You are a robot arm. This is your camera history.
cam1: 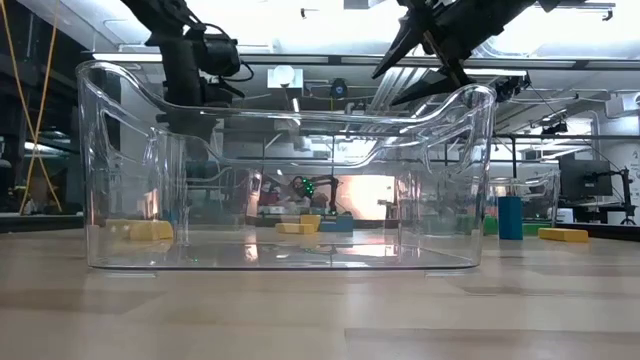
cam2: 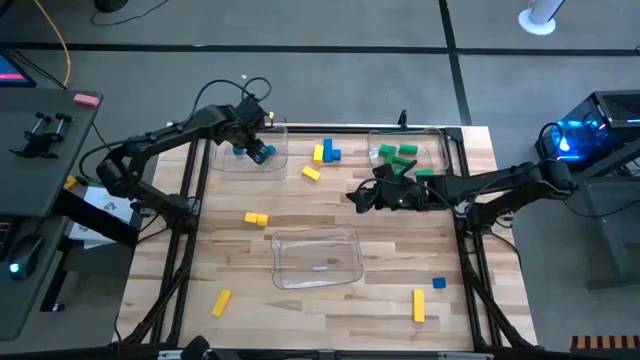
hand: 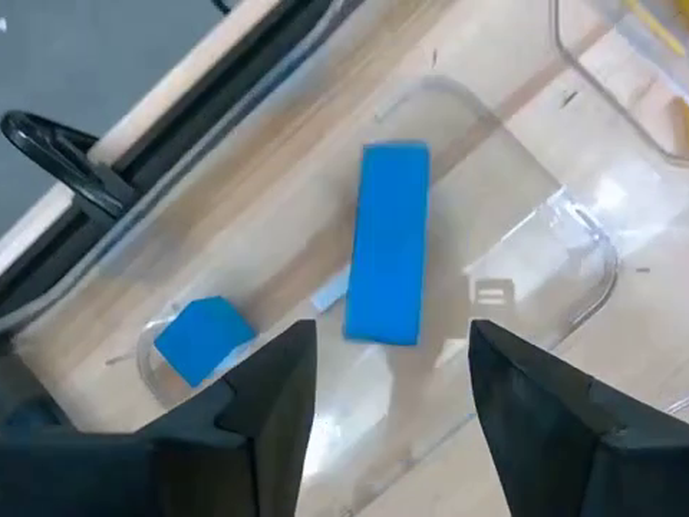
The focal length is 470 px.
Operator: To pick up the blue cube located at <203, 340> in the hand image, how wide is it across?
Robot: 4.0 centimeters
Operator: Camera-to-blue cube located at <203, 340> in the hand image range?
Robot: 21.7 centimeters
